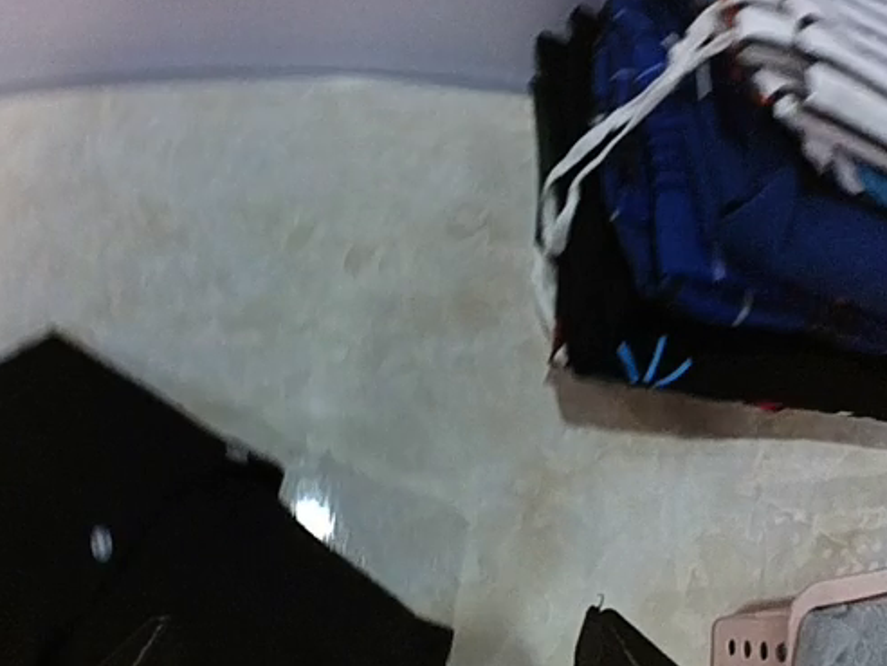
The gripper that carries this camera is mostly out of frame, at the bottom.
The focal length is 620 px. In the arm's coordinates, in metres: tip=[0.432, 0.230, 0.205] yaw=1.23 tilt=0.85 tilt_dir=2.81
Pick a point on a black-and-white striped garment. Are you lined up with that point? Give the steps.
Black-and-white striped garment: at (824, 31)
Spot straight below the gripper: (385, 622)
Error right in the picture ≈ 0.157 m
Error up in the picture ≈ 0.166 m
Picture right, in the arm's axes = (cos(yaw), sin(yaw)) = (cos(1.23), sin(1.23)) = (0.334, 0.942)
Picture up, in the arm's axes = (-sin(yaw), cos(yaw)) = (-0.942, 0.334)
Move = error right · picture right + error up · picture up = 0.157 · (0.334, 0.942) + 0.166 · (-0.942, 0.334) = (-0.104, 0.203) m
Target = tip + move = (0.432, 0.230) + (-0.104, 0.203) = (0.328, 0.433) m
Length of the move = √((-0.104)² + 0.203²) = 0.228 m
Lined up (within 0.02 m)? 0.228 ≥ 0.02, so no
